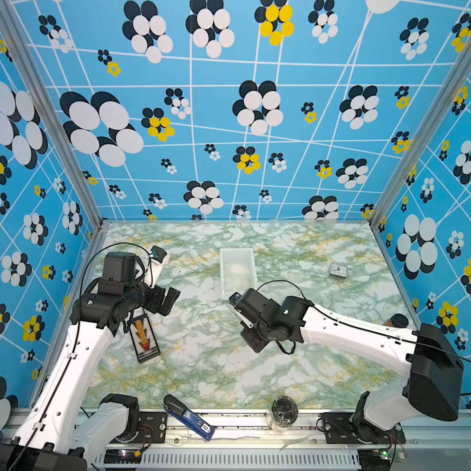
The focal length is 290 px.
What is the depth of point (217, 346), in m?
0.892
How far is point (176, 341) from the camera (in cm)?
90.2
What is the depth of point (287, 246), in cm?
114.5
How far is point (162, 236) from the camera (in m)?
1.181
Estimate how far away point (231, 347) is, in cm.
89.0
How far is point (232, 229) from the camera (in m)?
1.204
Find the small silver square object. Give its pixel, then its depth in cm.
(338, 269), 104.2 cm
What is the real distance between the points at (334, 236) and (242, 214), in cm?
38.7
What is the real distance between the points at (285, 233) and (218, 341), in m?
0.529
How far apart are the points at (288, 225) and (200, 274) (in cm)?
43.6
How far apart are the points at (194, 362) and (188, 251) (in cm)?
42.2
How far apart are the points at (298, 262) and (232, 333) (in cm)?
38.1
